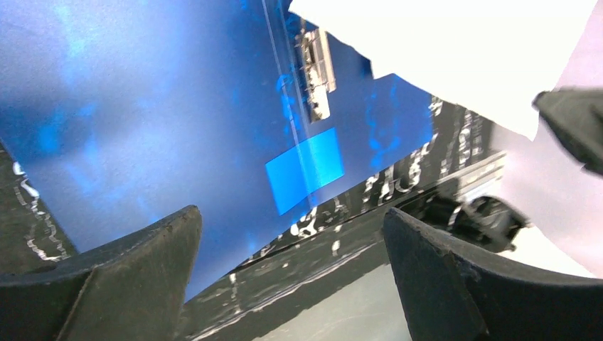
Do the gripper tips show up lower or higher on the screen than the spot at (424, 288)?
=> higher
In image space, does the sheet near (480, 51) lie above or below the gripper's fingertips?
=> above
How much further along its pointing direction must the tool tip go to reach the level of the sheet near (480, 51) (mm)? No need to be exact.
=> 138 mm
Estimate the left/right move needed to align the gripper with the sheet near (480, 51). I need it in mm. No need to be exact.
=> right: 143 mm
